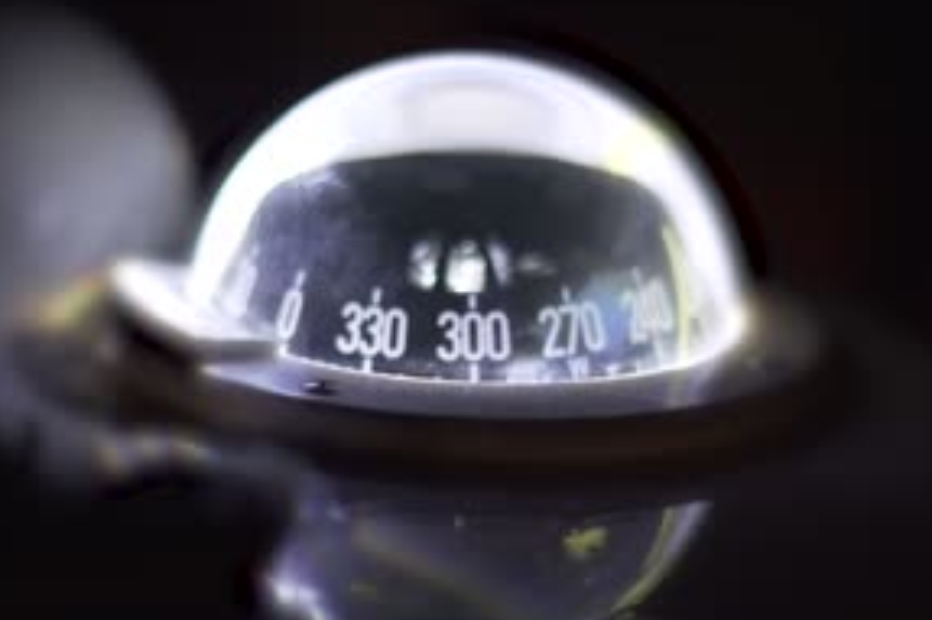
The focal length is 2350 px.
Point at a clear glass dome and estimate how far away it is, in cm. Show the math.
Position in the image: (472, 228)
Opposite edges: (212, 215), (738, 248)
Apparent size = sqrt((738 - 212)^2 + (248 - 215)^2) = 527 px
Physical size: about 9.8 cm
Depth = focal length * physical size / apparent size = 2350 * 9.8 / 527 = 43.7 cm
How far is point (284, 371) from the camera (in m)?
0.417
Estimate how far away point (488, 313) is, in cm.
42.1
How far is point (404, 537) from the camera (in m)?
0.376
